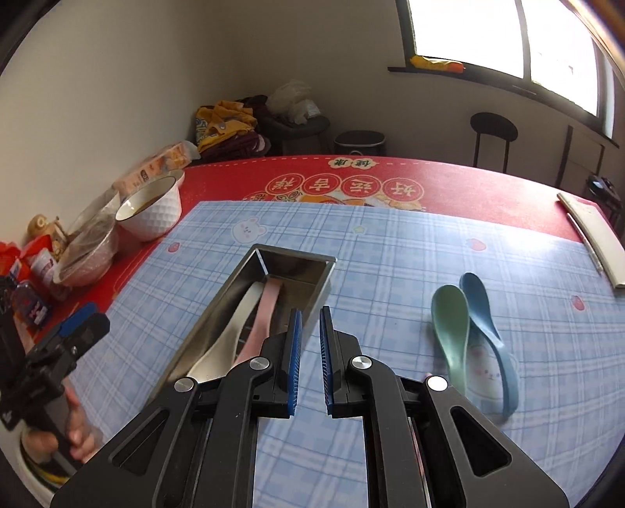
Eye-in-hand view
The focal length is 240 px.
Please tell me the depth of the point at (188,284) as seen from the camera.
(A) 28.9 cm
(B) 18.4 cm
A
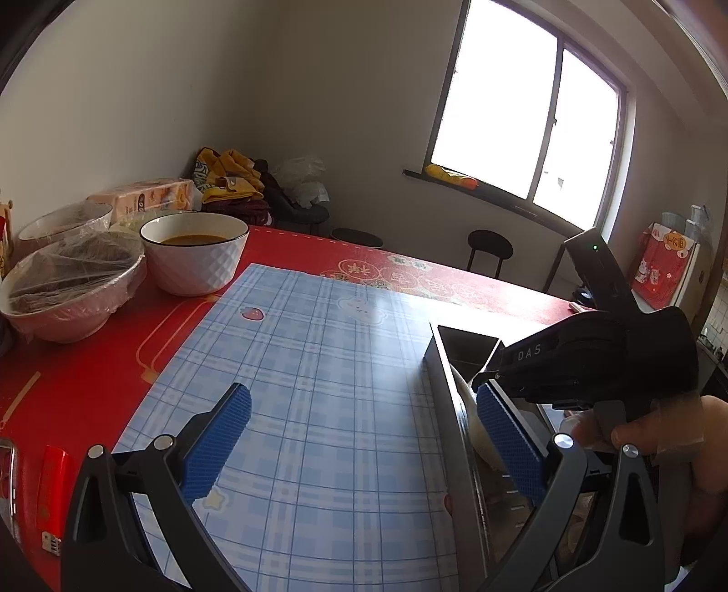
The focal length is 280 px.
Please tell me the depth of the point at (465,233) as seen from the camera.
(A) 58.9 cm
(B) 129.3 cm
B
